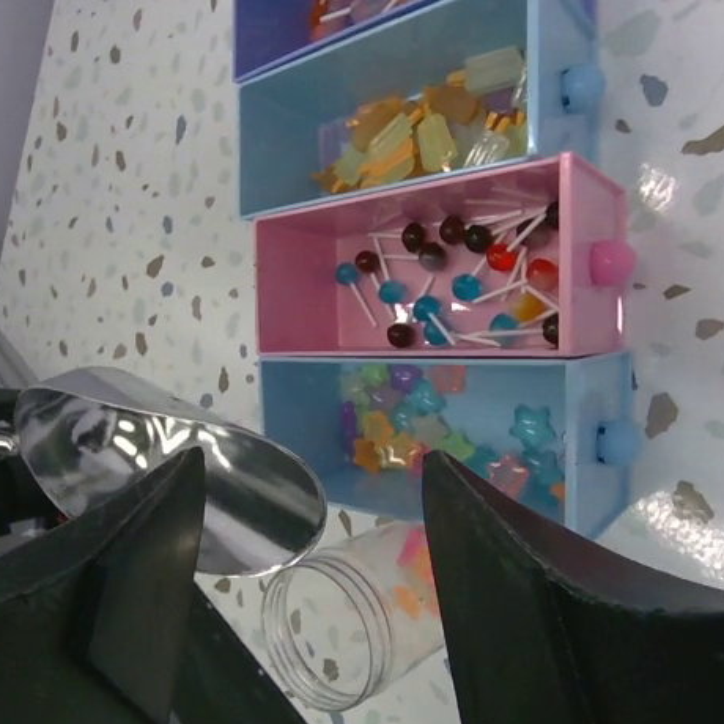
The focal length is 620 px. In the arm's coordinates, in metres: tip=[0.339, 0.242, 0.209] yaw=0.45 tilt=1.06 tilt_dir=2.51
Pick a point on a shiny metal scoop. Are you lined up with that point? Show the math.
Shiny metal scoop: pixel (93, 428)
Spot straight below the gripper: (571, 423)
Offset right in the image ~ -0.089 m
Offset up in the image ~ 0.004 m
Image right, in the arm's axes = (cos(yaw), sin(yaw)) = (cos(0.45), sin(0.45)) = (0.900, 0.435)
Image up, in the arm's axes = (-sin(yaw), cos(yaw)) = (-0.435, 0.900)
Move = offset right * image right + offset up * image up = -0.089 * (0.900, 0.435) + 0.004 * (-0.435, 0.900) = (-0.082, -0.035) m
Goal = tip + move = (0.339, 0.242) + (-0.082, -0.035) = (0.257, 0.207) m
Distance to move = sqrt((-0.082)**2 + (-0.035)**2) = 0.089 m
Lined up (within 0.02 m)? 0.089 >= 0.02, so no
